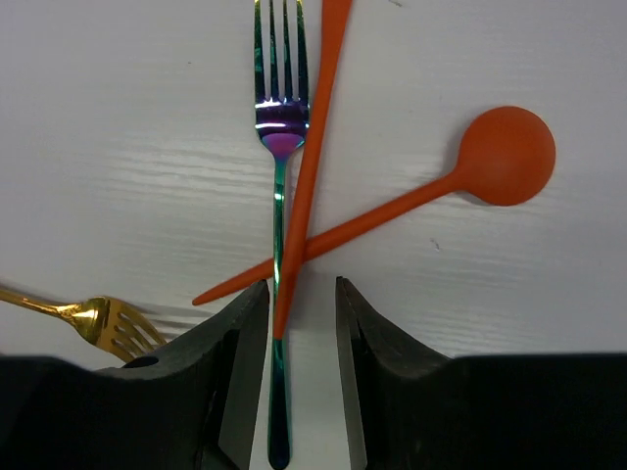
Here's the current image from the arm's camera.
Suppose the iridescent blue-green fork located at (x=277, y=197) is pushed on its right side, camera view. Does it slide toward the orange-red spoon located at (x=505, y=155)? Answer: no
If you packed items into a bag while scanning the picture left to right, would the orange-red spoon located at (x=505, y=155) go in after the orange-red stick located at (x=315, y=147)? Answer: yes
